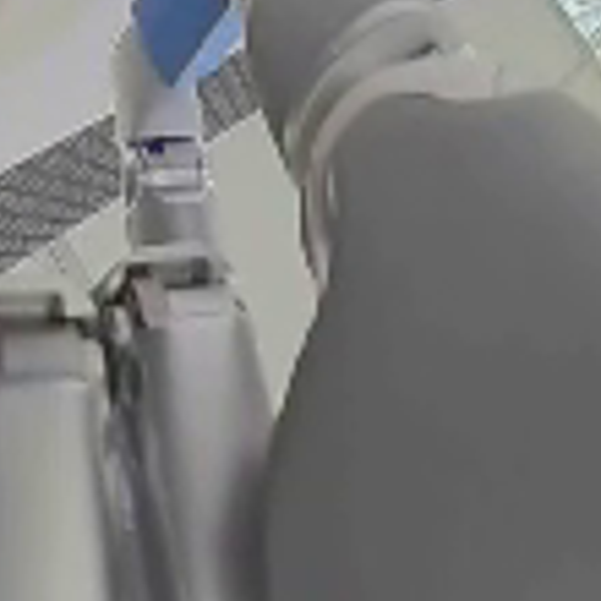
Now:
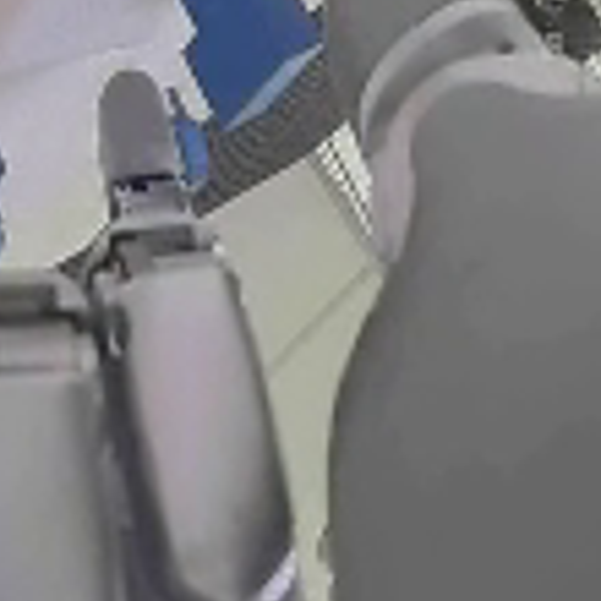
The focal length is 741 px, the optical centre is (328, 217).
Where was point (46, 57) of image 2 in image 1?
out of view
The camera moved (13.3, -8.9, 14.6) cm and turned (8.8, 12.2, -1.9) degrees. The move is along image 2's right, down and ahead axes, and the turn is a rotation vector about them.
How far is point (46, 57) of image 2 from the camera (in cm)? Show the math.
Match in image 1: out of view, so can't triangulate
Depth by eye ≈ 14.3 cm
